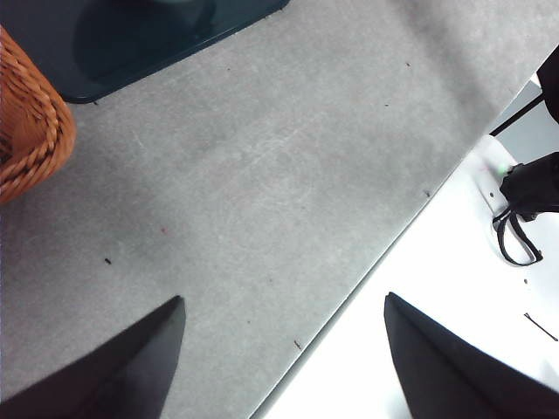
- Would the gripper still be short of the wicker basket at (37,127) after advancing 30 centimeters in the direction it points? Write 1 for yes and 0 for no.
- 0
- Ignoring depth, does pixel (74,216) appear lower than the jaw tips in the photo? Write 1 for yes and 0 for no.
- 0
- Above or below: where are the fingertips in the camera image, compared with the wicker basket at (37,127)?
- below
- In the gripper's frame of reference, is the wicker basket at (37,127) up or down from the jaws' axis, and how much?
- up 3.5 centimeters
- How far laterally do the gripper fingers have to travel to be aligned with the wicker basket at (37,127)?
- left 14.7 centimeters
